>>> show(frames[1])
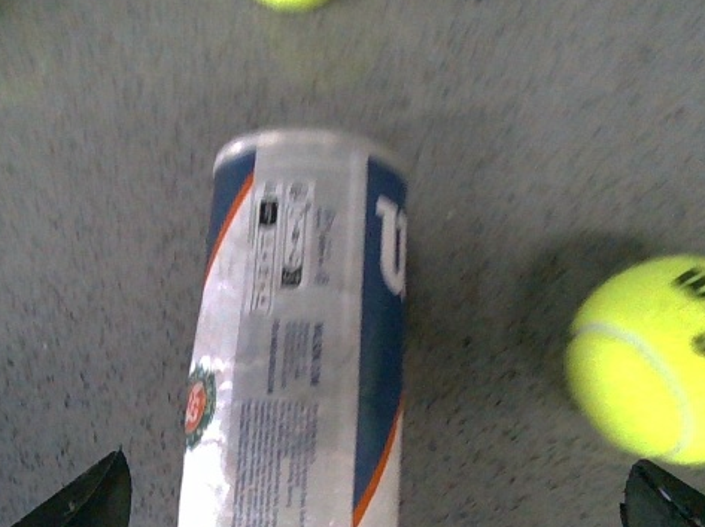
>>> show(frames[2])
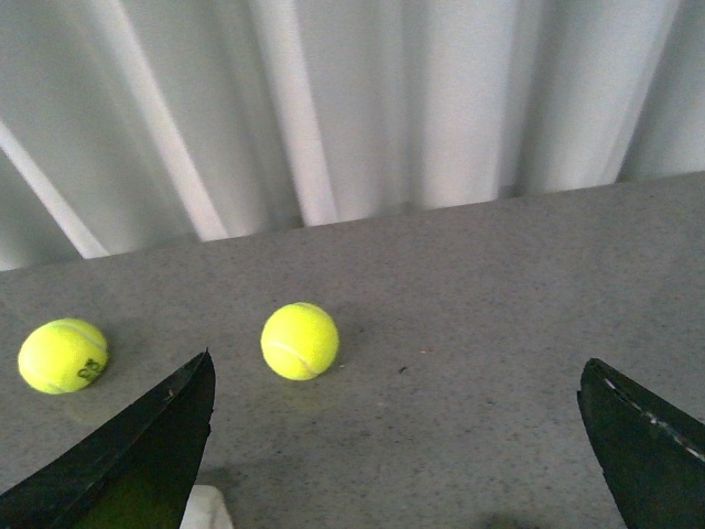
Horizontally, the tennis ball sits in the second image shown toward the left.
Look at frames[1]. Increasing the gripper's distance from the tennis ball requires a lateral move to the left.
